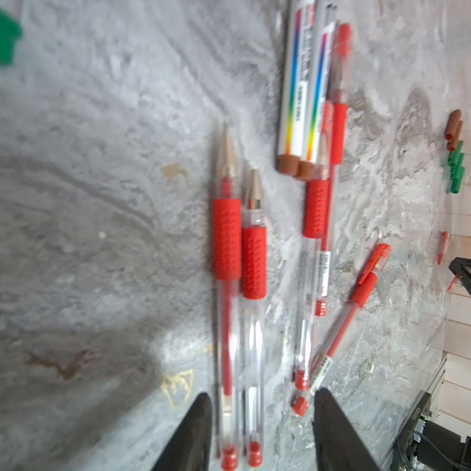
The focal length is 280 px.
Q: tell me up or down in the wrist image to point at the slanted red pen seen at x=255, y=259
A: up
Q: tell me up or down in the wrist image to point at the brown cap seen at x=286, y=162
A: up
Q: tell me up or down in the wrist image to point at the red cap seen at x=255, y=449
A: down
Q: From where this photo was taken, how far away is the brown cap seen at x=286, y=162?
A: approx. 0.125 meters
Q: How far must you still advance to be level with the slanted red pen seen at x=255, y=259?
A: approx. 0.037 meters
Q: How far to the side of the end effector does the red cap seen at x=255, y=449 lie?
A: left by 0.004 meters
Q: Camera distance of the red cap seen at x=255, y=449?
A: approx. 0.138 meters
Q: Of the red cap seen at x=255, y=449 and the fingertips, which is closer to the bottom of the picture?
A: the red cap seen at x=255, y=449
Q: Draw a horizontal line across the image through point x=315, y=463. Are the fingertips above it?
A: yes
